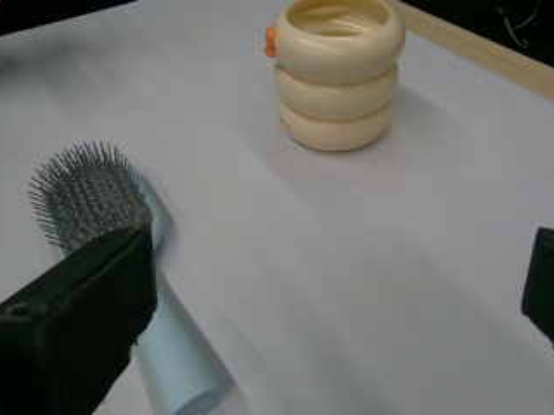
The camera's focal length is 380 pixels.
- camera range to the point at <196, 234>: 0.282 m
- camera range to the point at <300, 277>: 0.251 m
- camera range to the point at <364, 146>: 0.328 m
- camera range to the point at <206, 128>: 0.360 m
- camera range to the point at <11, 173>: 0.341 m
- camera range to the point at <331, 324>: 0.229 m
